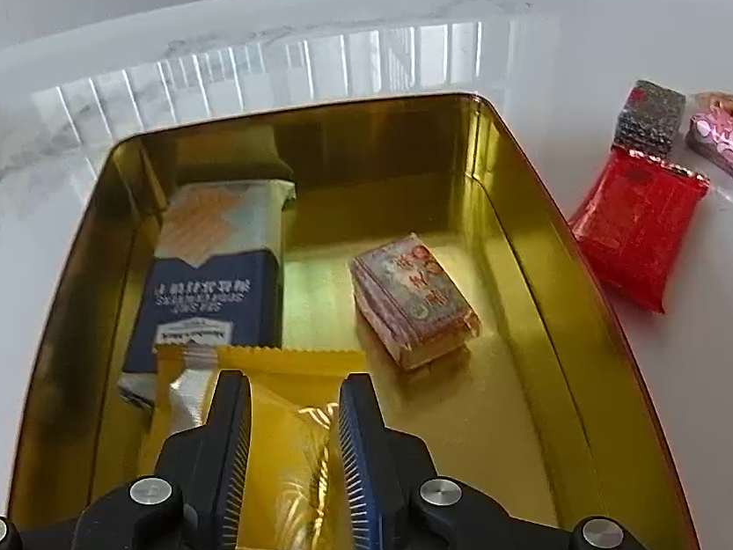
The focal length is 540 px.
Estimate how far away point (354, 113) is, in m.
0.237
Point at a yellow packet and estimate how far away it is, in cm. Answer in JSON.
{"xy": [289, 496], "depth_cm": 13.8}
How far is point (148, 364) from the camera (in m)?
0.187
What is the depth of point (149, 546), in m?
0.067
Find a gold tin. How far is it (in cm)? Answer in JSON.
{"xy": [579, 320], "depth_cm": 16.0}
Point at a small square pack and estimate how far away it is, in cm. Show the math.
Location: (416, 298)
Edges: (372, 249), (447, 355)
Size in pixels = √((447 - 372)² + (355 - 249)²) = 130 px
Real size ≈ 4.9 cm
Depth = focal length × real size / size in pixels = 540 × 4.9 / 130 = 20.4 cm
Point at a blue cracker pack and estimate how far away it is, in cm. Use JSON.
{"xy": [214, 276], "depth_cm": 21.3}
